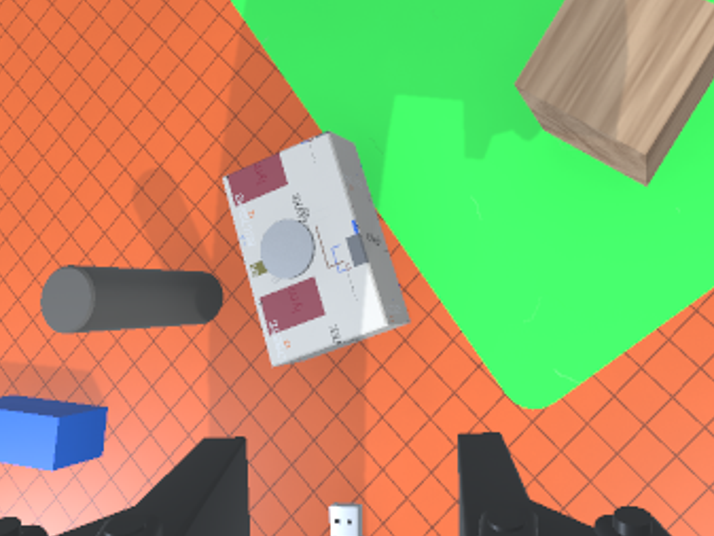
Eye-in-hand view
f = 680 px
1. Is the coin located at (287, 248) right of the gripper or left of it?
left
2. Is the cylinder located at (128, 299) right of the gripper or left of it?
left
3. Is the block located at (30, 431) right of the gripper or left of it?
left
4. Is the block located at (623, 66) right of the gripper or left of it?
right
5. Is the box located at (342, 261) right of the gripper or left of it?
left
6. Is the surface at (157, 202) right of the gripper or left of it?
left
